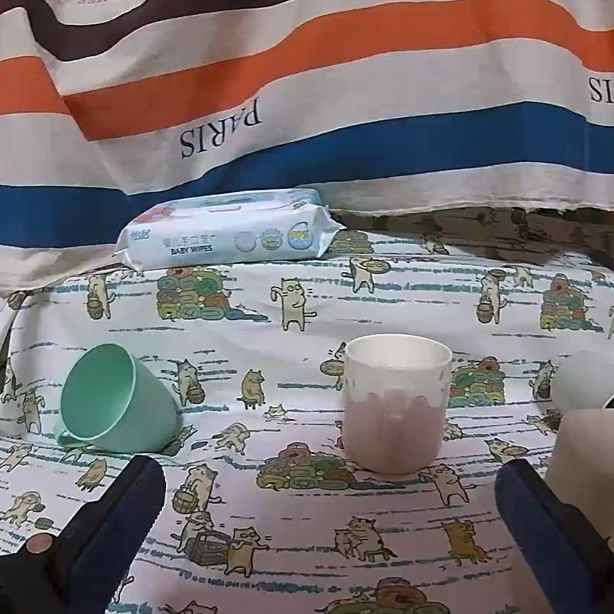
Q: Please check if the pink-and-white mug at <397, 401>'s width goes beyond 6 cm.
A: yes
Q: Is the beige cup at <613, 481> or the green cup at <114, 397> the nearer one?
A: the beige cup
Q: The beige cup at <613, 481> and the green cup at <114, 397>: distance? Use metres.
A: 0.376 m
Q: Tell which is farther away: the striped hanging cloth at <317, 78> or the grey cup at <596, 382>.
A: the striped hanging cloth
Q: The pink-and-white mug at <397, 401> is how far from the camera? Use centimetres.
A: 26.0 cm
